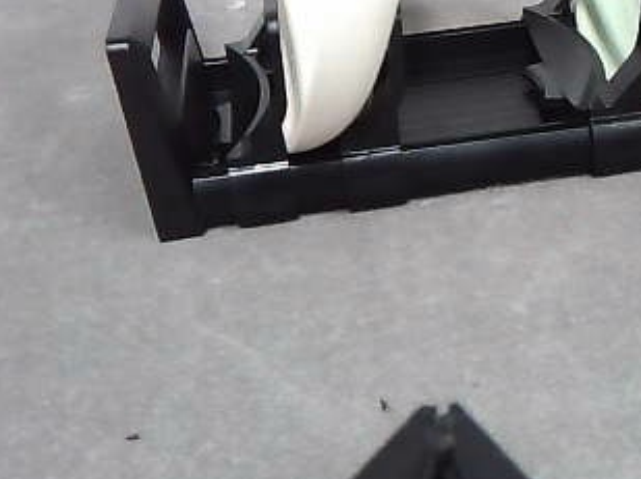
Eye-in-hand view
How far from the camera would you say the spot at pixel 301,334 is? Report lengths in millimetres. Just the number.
307
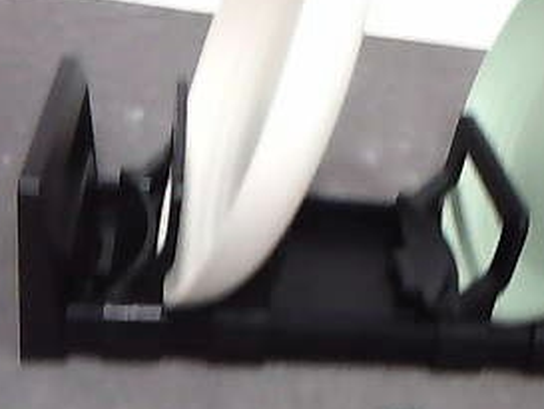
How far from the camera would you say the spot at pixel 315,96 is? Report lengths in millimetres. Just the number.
289
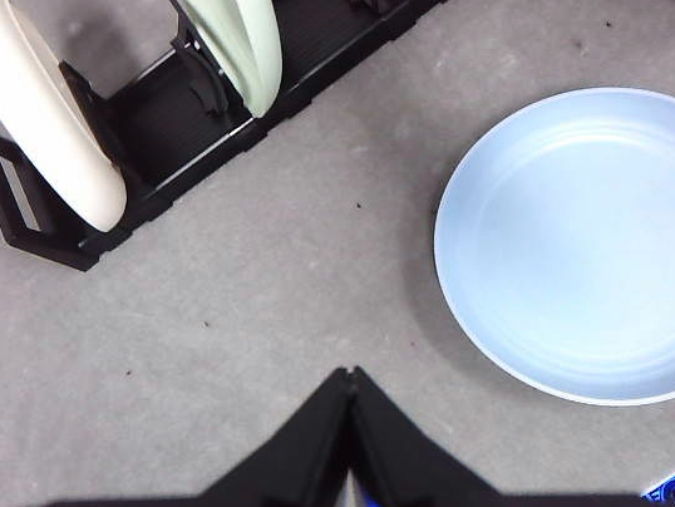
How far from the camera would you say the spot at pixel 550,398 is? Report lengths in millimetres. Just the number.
348
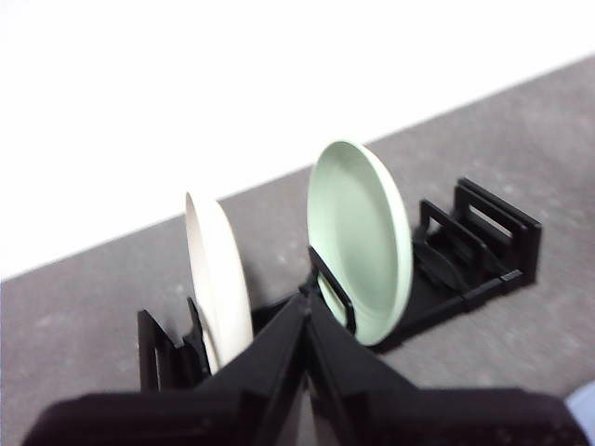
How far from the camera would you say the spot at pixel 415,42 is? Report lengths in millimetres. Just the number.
749
